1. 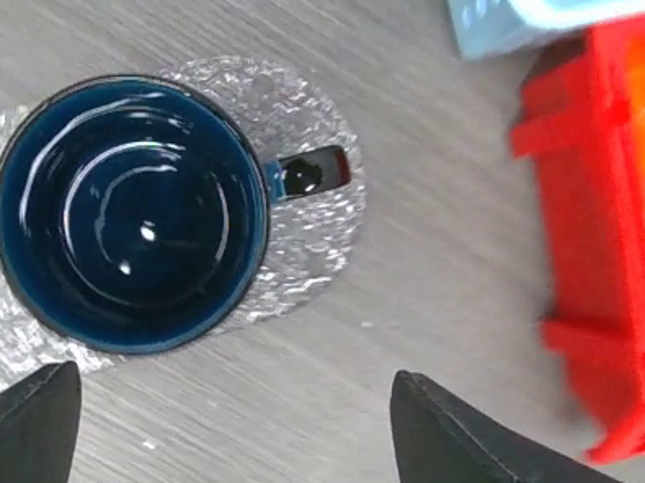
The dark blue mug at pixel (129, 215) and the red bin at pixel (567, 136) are 17.8 centimeters apart.
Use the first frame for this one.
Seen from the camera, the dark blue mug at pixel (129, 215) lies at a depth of 29.1 centimeters.
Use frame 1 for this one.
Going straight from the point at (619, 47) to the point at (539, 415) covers 16.9 centimeters.
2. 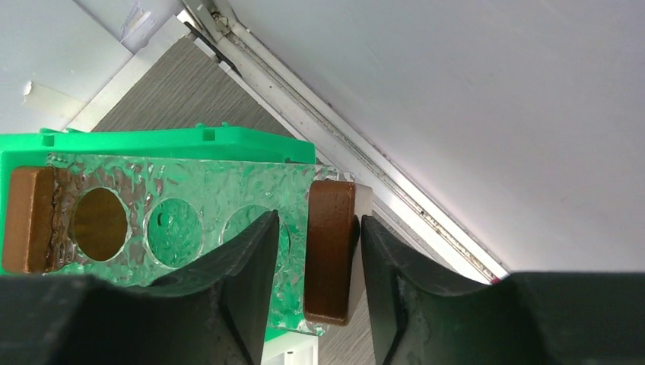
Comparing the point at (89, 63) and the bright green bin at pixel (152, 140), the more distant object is the point at (89, 63).
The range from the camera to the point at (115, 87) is 27.5 centimeters.
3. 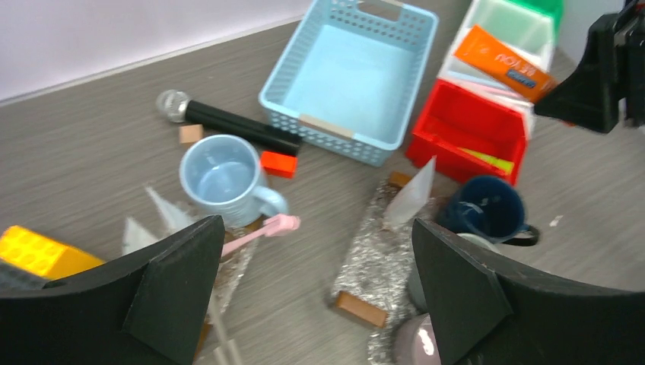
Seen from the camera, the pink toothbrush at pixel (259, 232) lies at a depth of 31.9 centimeters.
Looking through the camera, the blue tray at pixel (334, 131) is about 45.1 centimeters away.
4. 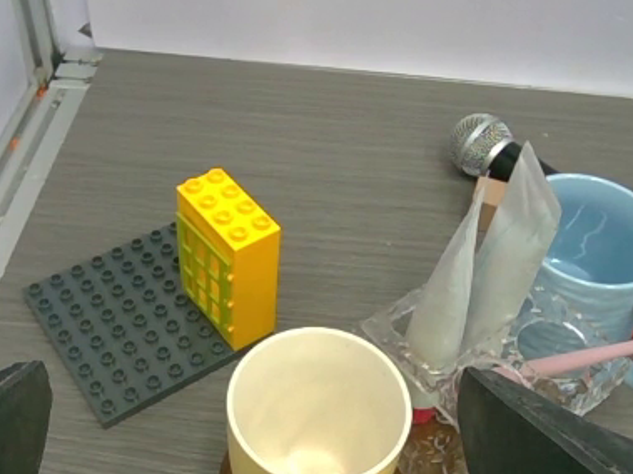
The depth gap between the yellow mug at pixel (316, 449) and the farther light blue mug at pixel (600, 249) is 8.7 centimeters.
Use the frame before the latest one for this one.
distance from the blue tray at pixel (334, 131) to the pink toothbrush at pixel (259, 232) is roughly 19.5 centimeters
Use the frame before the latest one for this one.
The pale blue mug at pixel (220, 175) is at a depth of 46.1 centimeters.
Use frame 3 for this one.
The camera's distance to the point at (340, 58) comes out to 61.4 centimeters.
